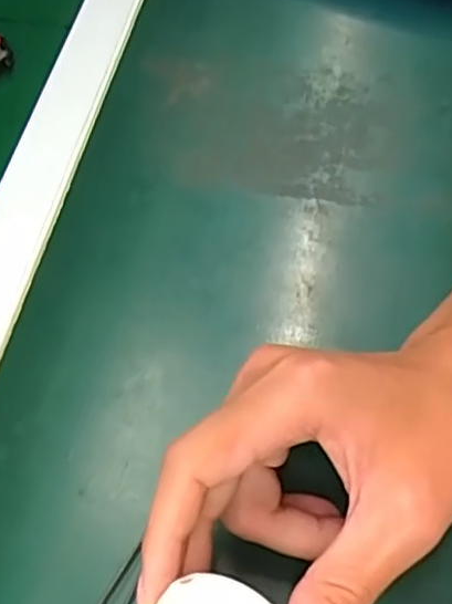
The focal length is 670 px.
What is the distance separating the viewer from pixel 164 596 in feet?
0.732

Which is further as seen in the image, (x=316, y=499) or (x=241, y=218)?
(x=241, y=218)

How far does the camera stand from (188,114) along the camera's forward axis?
1.274 feet

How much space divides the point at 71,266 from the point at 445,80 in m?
0.249

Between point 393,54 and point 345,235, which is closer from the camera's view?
point 345,235

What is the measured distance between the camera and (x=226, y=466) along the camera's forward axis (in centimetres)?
22.2

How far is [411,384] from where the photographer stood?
0.804ft

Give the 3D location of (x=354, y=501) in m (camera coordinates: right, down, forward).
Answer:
(0.042, 0.066, 0.229)

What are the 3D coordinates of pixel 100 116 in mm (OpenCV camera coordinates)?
(-78, -114, 403)

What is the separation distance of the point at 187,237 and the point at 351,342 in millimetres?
101

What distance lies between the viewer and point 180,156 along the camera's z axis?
37.8 centimetres

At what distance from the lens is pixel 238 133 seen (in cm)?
38.4

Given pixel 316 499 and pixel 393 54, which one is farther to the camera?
pixel 393 54

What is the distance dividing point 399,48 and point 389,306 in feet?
0.614

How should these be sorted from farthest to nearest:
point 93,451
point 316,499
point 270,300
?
point 270,300
point 93,451
point 316,499

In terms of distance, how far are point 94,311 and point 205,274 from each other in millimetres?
59

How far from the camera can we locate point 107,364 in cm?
32.7

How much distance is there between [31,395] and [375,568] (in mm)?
179

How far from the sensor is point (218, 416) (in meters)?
0.226

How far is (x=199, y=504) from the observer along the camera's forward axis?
22.4cm

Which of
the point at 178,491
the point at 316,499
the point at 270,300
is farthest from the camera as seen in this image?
the point at 270,300

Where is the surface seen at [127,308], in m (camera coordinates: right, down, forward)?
(-0.049, 0.003, 0.337)

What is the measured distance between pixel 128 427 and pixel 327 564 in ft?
0.402
